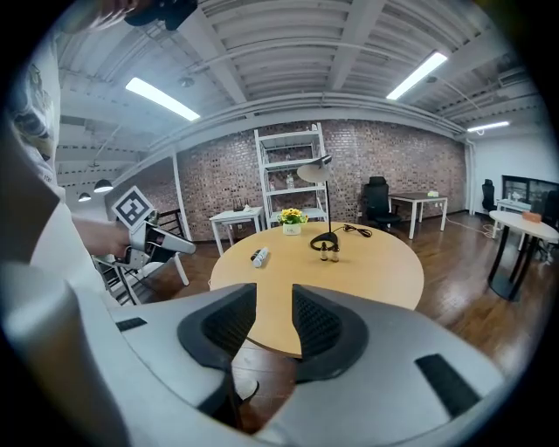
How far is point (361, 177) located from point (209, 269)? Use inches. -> About 131.5 in.
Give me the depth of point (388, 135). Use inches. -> About 82.8 in.
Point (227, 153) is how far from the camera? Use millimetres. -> About 2573 mm.
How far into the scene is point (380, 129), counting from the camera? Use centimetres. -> About 210.2 cm.
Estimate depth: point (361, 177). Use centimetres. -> About 238.5 cm.
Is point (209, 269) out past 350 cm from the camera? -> No.
